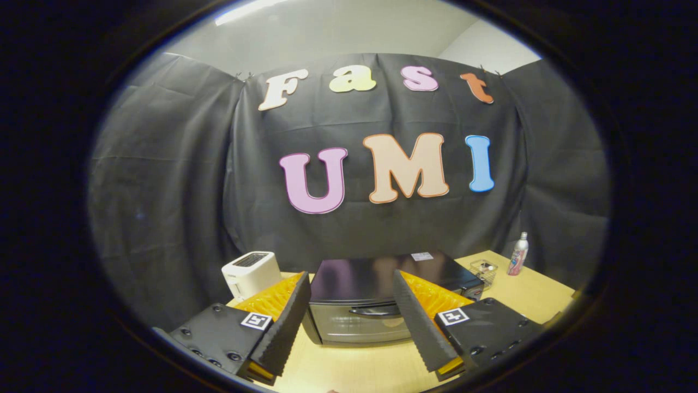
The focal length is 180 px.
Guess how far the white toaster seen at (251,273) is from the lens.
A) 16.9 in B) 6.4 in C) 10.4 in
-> A) 16.9 in
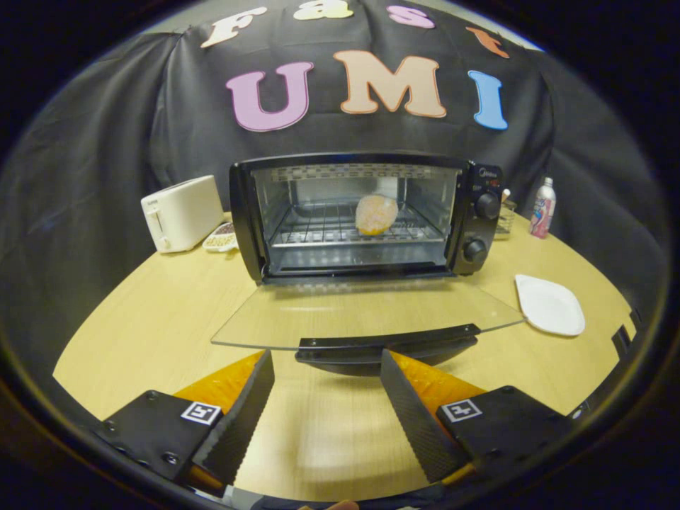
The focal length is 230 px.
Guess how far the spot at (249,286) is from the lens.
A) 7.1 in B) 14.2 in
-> B) 14.2 in
